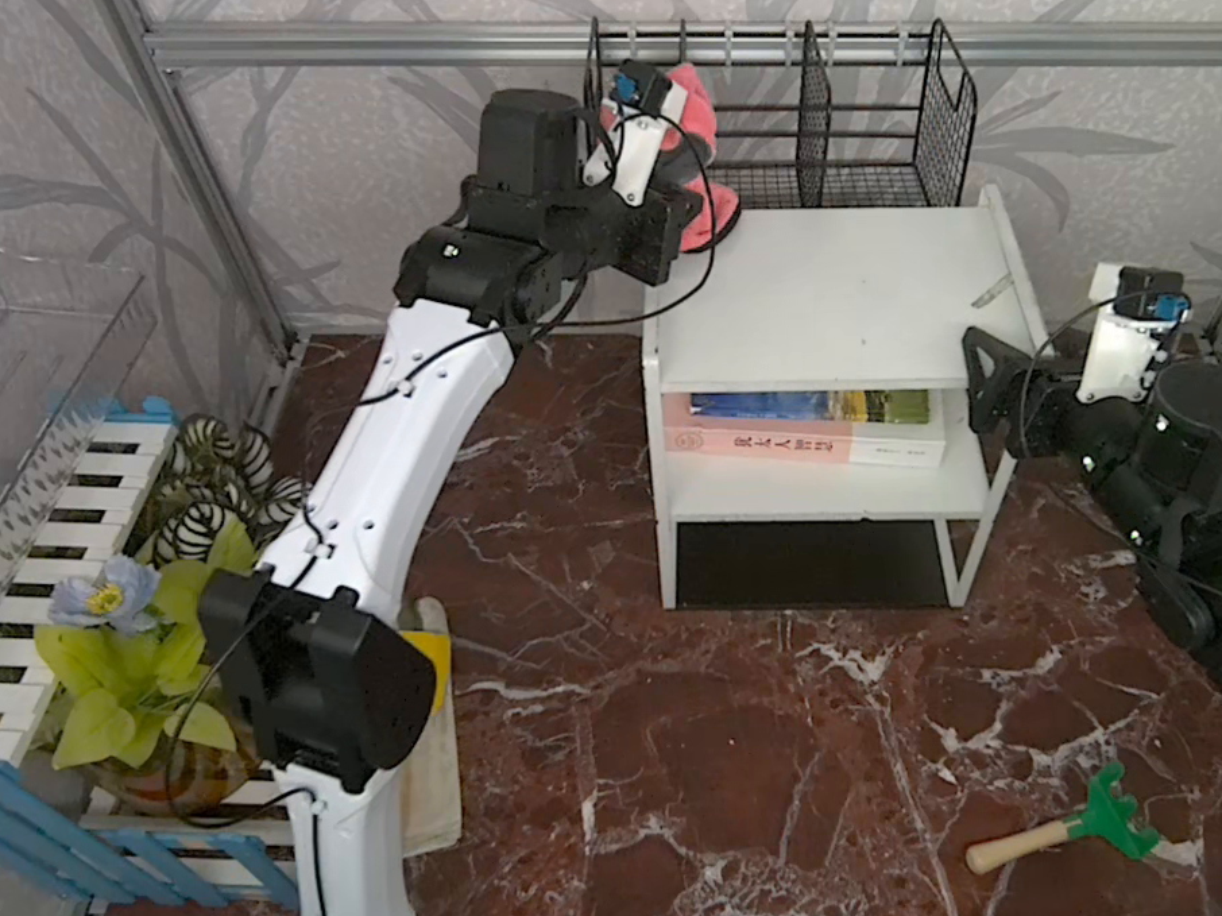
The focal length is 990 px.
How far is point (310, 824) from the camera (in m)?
0.570
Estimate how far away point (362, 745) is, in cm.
51.7
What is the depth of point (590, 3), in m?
0.959
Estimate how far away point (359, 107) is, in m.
1.029
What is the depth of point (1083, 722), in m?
0.919
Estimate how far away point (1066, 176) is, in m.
1.118
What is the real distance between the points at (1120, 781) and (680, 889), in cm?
39.5
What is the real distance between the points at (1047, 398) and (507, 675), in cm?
56.9
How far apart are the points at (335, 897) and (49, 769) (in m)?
0.193
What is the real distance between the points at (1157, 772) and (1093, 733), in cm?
6.1
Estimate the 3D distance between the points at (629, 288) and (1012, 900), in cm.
59.0
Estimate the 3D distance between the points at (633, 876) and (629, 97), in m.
0.623
